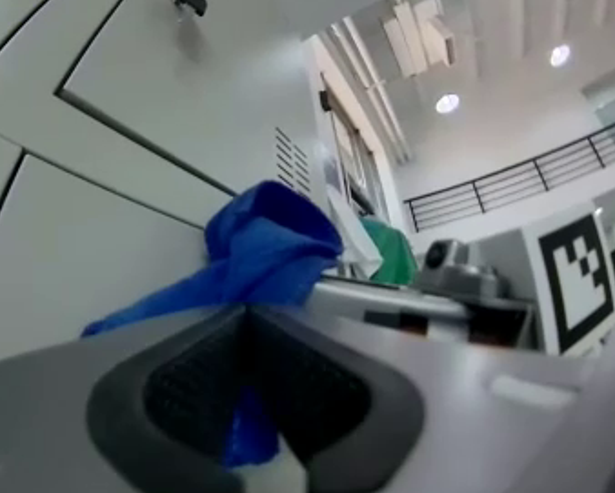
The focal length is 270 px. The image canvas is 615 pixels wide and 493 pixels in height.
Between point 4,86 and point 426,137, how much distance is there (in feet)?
23.64

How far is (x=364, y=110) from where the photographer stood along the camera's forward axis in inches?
188.00

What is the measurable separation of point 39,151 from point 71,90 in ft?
0.11

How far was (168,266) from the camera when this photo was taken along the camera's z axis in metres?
0.12

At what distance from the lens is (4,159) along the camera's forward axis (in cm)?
5.5

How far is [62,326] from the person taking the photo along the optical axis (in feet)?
0.25

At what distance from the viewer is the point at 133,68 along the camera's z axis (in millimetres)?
106

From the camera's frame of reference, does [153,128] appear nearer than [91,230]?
No

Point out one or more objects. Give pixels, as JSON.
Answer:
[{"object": "cloth", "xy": [266, 242]}]

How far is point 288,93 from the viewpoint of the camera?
0.988ft

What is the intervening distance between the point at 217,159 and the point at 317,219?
75 mm

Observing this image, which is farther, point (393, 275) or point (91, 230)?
point (393, 275)

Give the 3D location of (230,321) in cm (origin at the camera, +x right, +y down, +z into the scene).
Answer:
(-2.7, 2.9, 10.2)

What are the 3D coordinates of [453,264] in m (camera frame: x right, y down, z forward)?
(0.084, 0.013, 0.160)

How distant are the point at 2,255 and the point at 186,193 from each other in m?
0.09

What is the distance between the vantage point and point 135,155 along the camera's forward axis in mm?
108

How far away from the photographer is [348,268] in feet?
3.28

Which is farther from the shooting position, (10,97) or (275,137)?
(275,137)
